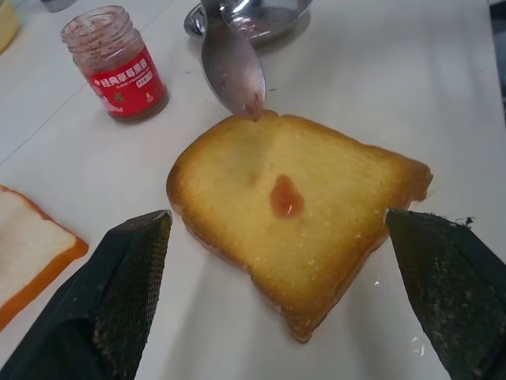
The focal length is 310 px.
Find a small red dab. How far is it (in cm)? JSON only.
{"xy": [287, 202], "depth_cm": 16.7}
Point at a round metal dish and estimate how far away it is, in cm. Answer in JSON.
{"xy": [262, 20], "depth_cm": 34.4}
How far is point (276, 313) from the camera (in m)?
0.149
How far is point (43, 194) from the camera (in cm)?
23.9
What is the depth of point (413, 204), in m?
0.172
